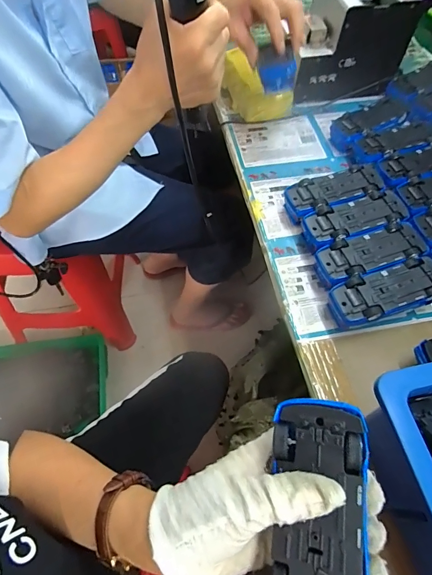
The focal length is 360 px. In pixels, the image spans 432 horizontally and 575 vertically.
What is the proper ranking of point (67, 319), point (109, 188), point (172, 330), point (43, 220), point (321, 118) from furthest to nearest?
point (172, 330), point (67, 319), point (109, 188), point (321, 118), point (43, 220)

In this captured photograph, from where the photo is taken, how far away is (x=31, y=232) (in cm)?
50.7

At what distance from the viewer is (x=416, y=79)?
24.39 inches

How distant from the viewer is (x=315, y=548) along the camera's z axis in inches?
7.80

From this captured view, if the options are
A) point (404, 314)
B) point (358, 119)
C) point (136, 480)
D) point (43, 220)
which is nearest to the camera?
point (136, 480)

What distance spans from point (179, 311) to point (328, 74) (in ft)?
2.62

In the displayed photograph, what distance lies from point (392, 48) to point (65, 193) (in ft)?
1.83

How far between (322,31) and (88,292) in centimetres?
79.4

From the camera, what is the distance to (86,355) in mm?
1113

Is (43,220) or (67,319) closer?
(43,220)

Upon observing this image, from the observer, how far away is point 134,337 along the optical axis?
1137 mm

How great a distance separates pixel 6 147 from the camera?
1.401 ft

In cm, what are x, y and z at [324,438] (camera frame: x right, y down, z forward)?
(6.2, 8.6, 20.6)

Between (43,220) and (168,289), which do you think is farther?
(168,289)

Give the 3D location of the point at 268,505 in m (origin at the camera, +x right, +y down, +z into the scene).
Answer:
(0.028, 0.117, 0.194)

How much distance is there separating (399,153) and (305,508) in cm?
49.9

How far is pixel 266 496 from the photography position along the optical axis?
0.644ft

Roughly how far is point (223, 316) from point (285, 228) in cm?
72.1

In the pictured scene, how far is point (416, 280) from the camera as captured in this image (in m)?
0.41

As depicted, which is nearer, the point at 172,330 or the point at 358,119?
the point at 358,119

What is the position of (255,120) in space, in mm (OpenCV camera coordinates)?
(66, -276, 596)

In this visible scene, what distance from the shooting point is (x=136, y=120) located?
0.42 metres

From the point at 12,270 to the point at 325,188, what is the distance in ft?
2.29
